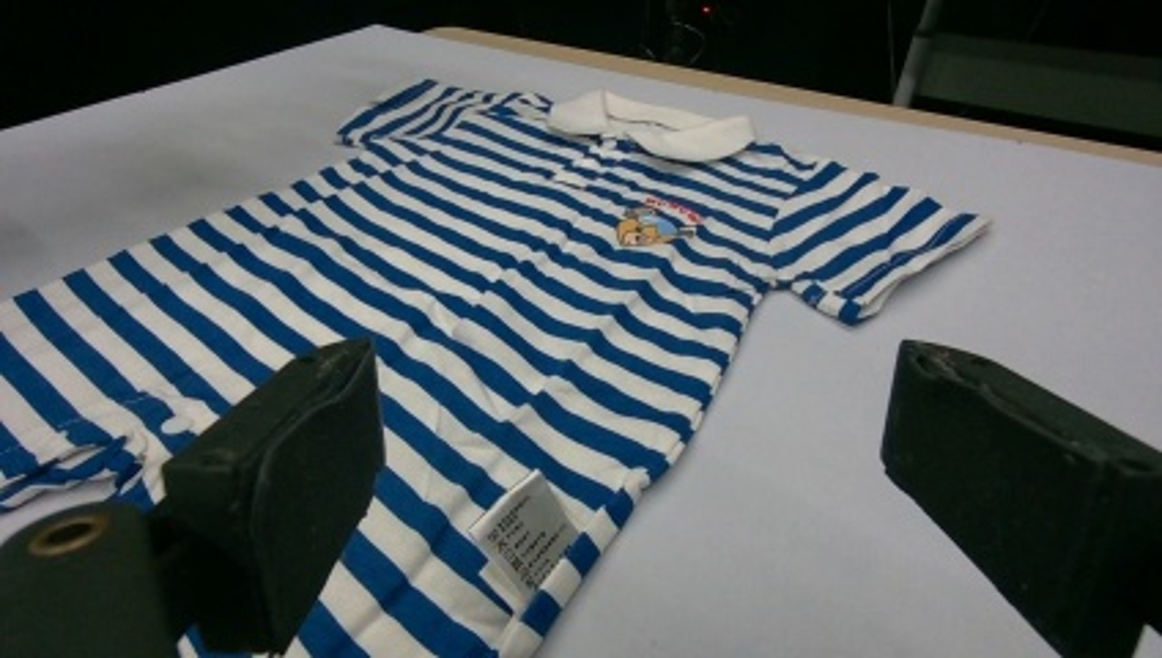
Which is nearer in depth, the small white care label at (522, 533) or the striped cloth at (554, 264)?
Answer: small white care label
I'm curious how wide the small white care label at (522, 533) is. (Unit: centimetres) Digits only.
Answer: 2.7
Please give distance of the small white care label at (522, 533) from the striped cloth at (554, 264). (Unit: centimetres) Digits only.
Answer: 14.7
